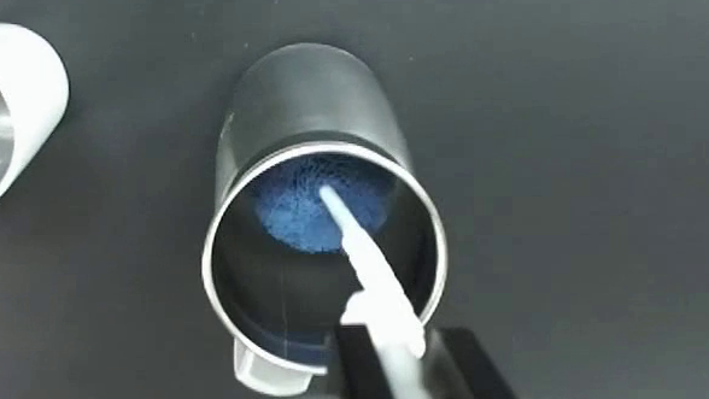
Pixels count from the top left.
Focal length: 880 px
range to pixel (24, 309) (centimeters) ... 54.4
distance pixel (604, 393) to pixel (24, 309) (centimeters) ... 38.2
pixel (604, 393) depth (from camera) (centimeters) ... 59.4
